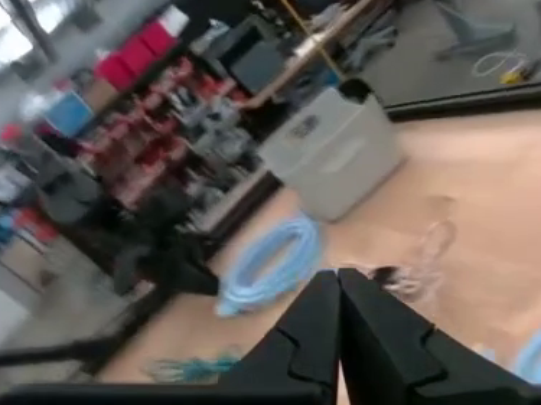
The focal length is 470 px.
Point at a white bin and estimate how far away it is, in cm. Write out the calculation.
Location: (331, 153)
Endpoints: (292, 187), (383, 109)
Apparent size = sqrt((383 - 292)**2 + (187 - 109)**2) = 120 px
Real size ~ 12.8 cm
Distance = focal length * real size / apparent size = 470 * 12.8 / 120 = 50.1 cm
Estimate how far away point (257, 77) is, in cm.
239.1
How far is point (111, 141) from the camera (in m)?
2.326
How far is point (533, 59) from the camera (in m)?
2.419
